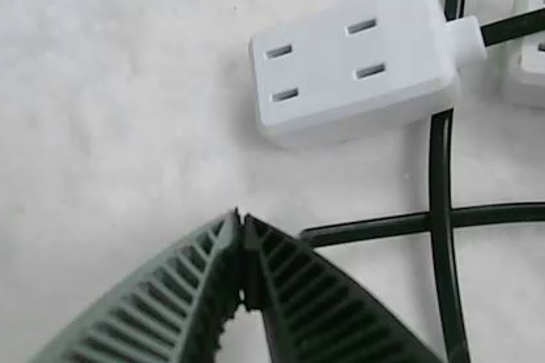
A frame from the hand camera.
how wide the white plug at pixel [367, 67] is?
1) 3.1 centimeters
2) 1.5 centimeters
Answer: 1)
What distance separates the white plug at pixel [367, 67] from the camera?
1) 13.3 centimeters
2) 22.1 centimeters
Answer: 1)
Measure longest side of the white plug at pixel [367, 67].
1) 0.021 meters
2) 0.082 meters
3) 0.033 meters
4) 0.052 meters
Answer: 4)
